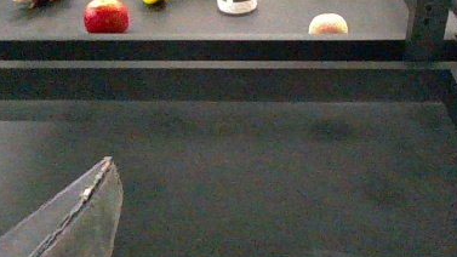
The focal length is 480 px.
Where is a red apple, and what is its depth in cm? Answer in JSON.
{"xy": [106, 16], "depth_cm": 111.4}
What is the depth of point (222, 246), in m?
0.627
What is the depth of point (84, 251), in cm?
8.1
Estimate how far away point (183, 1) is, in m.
1.320
